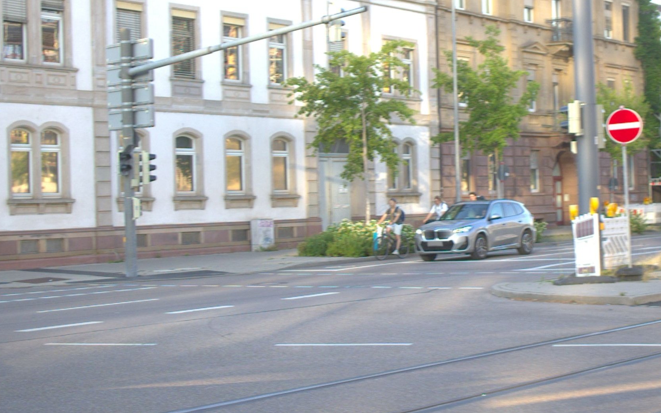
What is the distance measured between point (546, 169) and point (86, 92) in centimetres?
2872

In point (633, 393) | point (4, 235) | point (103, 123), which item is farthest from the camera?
point (103, 123)

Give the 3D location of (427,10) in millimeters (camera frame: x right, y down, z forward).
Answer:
(3779, -7578, 52735)

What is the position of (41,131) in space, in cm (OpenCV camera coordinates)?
(-787, -204, 3682)

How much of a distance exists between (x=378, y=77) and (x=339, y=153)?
23.3 feet

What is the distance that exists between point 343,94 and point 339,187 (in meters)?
6.32

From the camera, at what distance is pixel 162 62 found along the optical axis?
3365 cm

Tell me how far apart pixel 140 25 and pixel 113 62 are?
6.50 feet

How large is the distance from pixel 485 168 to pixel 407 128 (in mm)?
6010

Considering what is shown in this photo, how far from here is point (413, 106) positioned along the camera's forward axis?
43783 mm

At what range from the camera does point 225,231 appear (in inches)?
1687

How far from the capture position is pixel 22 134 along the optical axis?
118ft

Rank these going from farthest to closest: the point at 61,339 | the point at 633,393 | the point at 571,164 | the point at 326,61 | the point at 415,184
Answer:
the point at 571,164 > the point at 415,184 > the point at 326,61 > the point at 61,339 > the point at 633,393

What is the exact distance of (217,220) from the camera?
4263 centimetres

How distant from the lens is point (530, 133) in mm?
48792

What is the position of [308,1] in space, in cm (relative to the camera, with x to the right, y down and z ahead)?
(-76, -703, 4663)

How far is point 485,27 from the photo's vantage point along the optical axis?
2225 inches

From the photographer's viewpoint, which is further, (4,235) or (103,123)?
(103,123)

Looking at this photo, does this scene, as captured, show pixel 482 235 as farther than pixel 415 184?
No

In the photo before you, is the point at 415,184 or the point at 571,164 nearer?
the point at 415,184

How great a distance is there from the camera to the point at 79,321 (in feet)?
63.4

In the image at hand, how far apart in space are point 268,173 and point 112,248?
789 centimetres

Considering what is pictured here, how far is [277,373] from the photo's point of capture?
12.3m
